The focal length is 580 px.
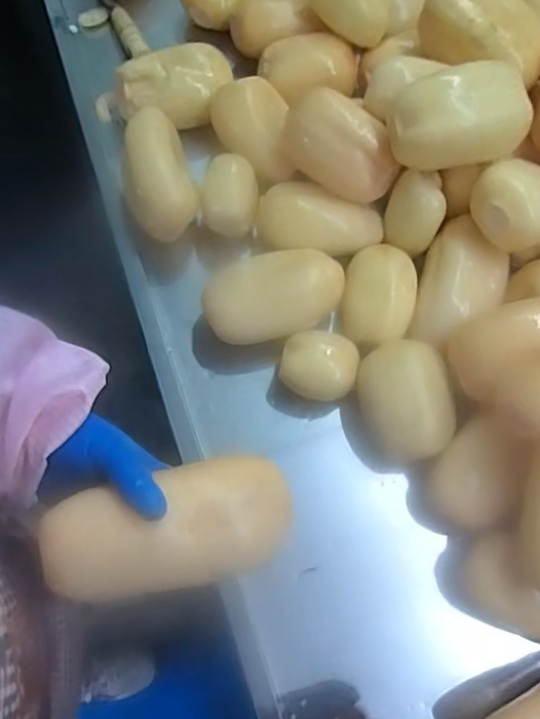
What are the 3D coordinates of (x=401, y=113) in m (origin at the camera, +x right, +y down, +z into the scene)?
(0.114, -0.212, 0.509)

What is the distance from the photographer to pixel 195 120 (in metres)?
0.66

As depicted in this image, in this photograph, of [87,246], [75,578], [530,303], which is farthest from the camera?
[87,246]

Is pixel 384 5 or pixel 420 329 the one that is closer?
pixel 420 329

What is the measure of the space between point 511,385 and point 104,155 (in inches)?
19.96

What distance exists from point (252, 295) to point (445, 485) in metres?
0.25

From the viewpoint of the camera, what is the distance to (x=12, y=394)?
369 mm

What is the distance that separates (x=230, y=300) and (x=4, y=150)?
3.220 ft

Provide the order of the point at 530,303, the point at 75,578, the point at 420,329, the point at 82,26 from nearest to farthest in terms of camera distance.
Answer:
the point at 75,578
the point at 530,303
the point at 420,329
the point at 82,26

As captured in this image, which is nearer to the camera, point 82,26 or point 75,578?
point 75,578

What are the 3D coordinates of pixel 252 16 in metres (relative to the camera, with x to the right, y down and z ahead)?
(-0.020, -0.384, 0.671)

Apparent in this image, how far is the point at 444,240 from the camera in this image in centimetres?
57.9

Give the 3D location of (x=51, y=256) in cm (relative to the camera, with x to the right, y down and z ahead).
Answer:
(-51.1, -24.1, 139.2)

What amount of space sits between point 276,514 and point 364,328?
220mm

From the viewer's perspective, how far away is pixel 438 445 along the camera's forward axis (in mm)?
517

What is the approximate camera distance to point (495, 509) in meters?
0.50

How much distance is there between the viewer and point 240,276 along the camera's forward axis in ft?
1.77

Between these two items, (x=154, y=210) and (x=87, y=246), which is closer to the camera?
(x=154, y=210)

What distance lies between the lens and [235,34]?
0.69 m

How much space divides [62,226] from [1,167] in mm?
170

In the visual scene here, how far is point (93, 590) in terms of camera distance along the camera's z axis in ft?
1.22

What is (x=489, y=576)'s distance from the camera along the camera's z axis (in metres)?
0.47

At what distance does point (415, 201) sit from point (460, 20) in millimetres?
189
